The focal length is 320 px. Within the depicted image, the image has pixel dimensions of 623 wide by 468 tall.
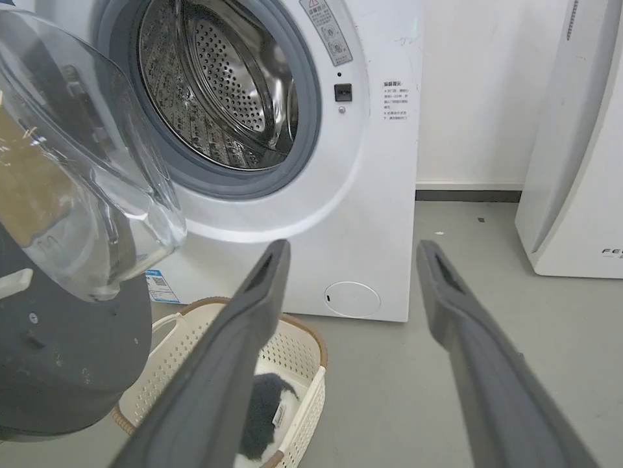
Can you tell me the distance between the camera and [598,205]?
0.535 m

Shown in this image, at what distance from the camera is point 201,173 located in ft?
1.914

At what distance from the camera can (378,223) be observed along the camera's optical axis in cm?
49.8

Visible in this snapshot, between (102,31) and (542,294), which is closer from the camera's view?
(102,31)

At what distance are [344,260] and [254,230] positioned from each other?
0.568 feet

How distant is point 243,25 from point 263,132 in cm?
25.2

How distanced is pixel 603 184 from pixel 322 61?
21.13 inches

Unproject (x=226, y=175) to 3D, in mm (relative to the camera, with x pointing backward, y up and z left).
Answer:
(-588, 105, 150)

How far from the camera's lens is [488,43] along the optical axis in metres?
0.706

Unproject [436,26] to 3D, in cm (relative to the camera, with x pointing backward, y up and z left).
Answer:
(-71.6, 49.2, -29.5)

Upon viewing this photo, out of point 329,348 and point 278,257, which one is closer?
point 278,257

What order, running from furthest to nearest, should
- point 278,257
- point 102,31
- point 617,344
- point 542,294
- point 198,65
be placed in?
1. point 198,65
2. point 542,294
3. point 617,344
4. point 102,31
5. point 278,257

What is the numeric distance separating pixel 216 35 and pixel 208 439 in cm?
86.6

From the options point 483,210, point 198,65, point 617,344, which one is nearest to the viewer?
point 617,344

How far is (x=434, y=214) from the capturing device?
3.146ft

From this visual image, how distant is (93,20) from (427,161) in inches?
31.65

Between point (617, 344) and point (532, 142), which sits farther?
point (532, 142)

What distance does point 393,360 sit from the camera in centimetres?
61.5

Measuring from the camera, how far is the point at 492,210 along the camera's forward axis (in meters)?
0.931

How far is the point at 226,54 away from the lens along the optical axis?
76.8 cm

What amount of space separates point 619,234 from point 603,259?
75 millimetres

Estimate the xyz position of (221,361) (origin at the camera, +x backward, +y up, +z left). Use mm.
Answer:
(-70, -27, 19)

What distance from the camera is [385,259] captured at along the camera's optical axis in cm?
54.4
